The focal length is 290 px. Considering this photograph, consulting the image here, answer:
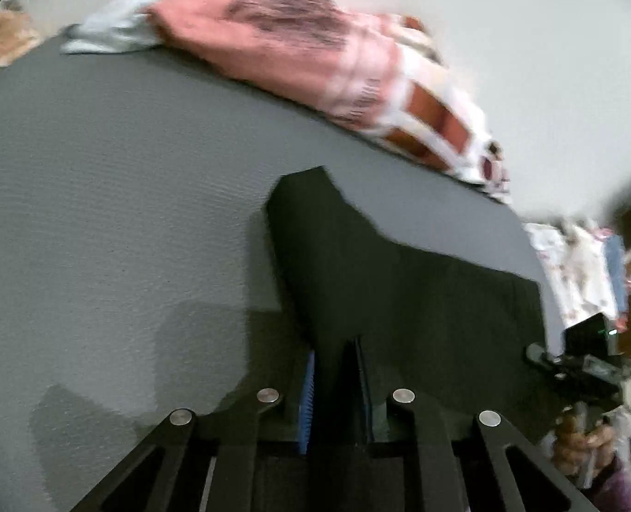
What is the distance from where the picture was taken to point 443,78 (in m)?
0.32

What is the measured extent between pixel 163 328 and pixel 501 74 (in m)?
0.70

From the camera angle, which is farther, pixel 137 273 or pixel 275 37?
pixel 275 37

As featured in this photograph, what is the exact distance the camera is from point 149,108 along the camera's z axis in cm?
20.7

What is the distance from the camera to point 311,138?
0.979 ft

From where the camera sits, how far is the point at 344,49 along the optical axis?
0.875 feet

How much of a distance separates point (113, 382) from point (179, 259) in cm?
8.2

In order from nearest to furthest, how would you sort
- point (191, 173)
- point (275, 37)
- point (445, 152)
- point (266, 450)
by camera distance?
point (266, 450) < point (191, 173) < point (275, 37) < point (445, 152)

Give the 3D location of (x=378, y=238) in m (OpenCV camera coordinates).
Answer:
(0.049, -0.013, 0.215)

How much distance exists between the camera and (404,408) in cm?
6.9

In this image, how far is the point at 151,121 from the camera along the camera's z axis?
0.20 metres

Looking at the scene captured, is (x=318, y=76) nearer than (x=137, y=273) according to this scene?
No

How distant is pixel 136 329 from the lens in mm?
124

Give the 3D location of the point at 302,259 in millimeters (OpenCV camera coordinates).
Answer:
(-7, 2, 156)

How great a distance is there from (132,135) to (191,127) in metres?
0.06

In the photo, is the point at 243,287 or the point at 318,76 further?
the point at 318,76

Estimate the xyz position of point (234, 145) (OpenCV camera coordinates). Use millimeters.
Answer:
(-73, -99, 233)

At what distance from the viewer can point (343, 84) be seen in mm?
287

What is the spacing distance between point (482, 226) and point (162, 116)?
0.49 meters

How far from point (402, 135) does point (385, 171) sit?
0.06 metres

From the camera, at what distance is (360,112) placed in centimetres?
31.5

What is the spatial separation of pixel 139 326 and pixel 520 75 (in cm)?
75.2

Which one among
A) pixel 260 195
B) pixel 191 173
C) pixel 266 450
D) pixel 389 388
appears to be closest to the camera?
pixel 266 450
